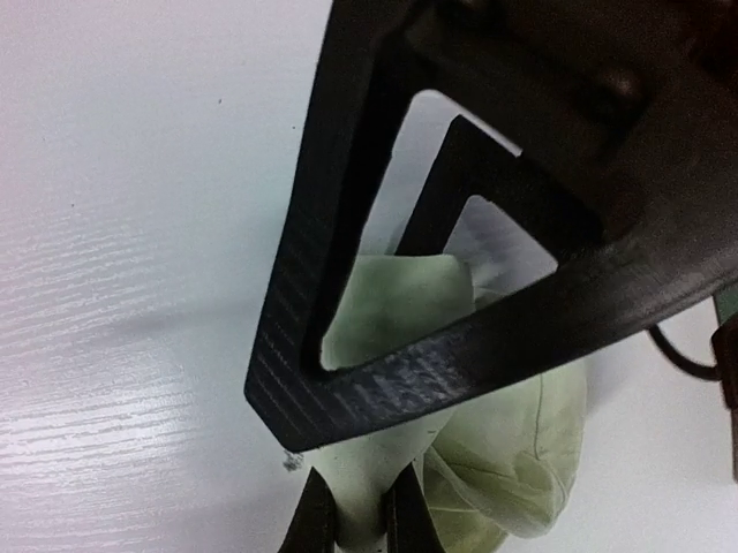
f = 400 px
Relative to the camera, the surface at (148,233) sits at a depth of 10.2 cm.
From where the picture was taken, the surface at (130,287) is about 9.8 cm away.
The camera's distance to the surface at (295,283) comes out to 5.8 cm.
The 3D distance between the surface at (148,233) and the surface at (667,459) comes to 27.0 cm.
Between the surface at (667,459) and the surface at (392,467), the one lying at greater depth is the surface at (667,459).
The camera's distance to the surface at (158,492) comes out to 8.9 cm.
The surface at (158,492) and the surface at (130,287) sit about 5.8 cm from each other.
